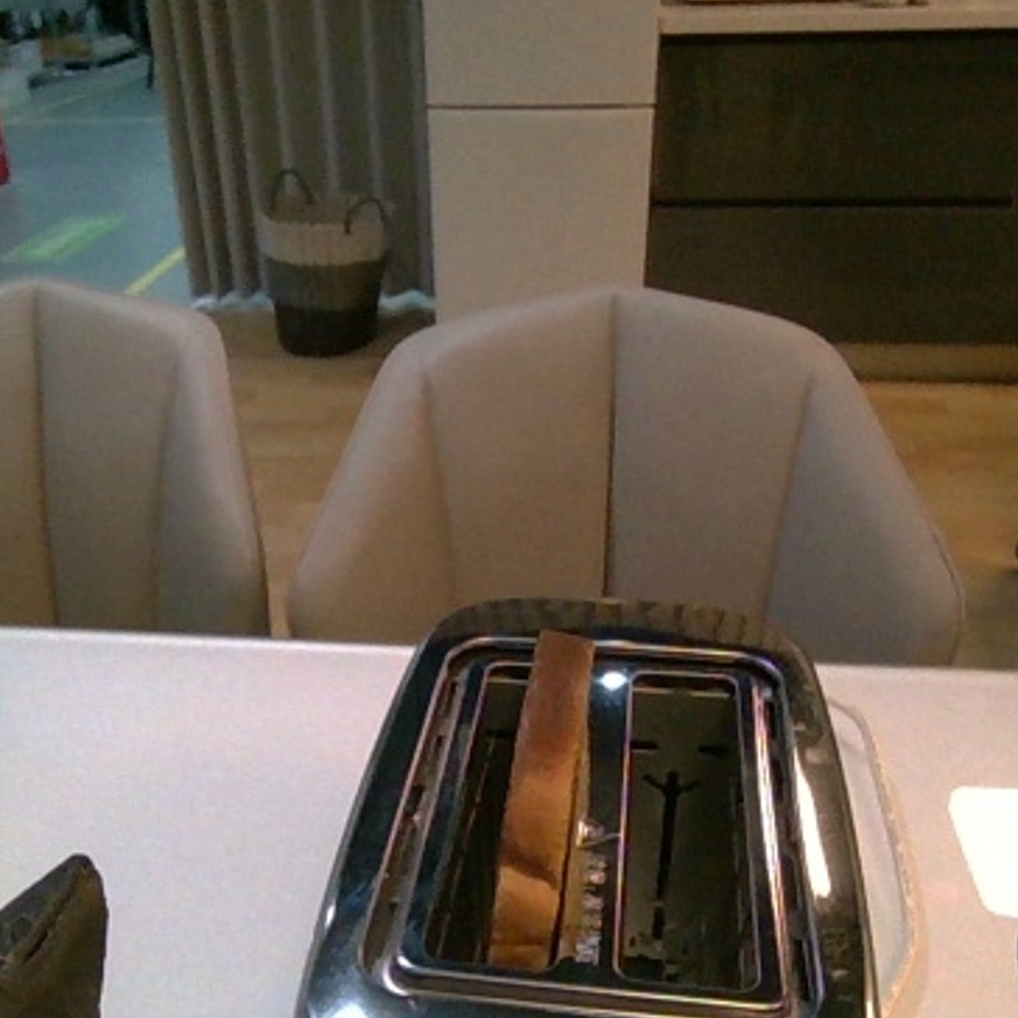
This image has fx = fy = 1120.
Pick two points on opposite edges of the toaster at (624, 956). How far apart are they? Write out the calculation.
Real size ≈ 15.0 cm
Endpoints: (311, 956), (873, 956)
Size in the image = 873 - 311 = 562 px
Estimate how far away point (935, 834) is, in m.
0.61
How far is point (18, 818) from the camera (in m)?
0.63
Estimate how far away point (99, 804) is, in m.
0.65
